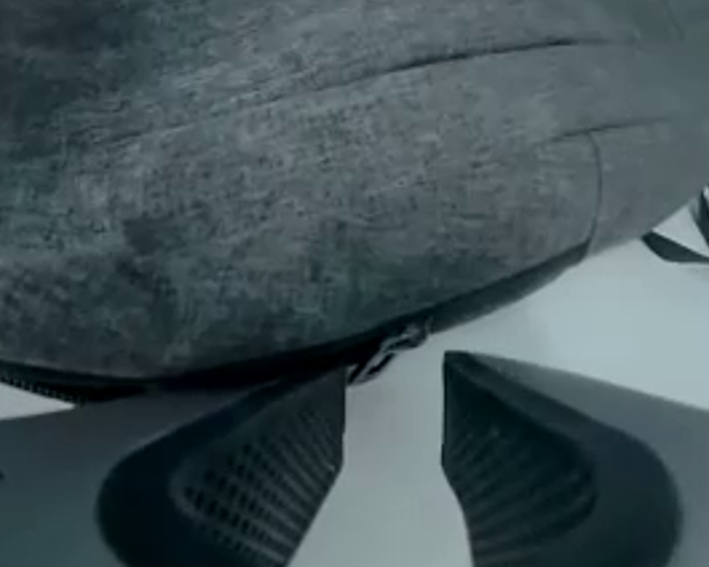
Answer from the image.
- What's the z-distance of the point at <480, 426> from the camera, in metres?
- Around 0.096 m.
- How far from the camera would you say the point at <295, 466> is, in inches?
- Roughly 4.2 in from the viewpoint.
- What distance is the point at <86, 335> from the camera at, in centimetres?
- Looks like 7.3 cm.
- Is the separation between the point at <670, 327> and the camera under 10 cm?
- No.
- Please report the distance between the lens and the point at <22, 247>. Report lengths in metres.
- Looks like 0.076 m.
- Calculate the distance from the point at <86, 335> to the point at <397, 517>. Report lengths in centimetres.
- Looks like 9.4 cm.
